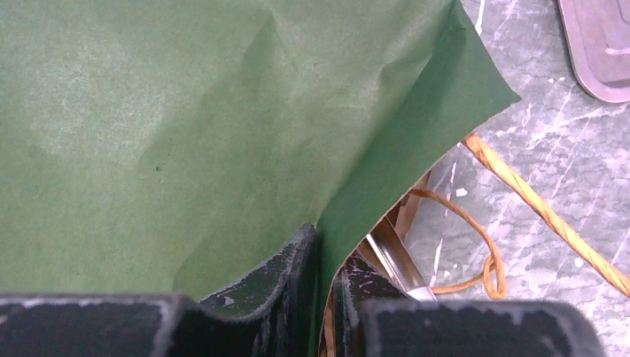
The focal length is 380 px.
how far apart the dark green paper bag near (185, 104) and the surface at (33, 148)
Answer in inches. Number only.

3.5

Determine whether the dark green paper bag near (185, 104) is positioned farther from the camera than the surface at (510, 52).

no

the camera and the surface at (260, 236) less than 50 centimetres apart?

yes

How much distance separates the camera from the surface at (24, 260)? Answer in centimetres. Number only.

22.2

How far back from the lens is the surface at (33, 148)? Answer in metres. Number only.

0.228

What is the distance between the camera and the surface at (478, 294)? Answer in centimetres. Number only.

27.0

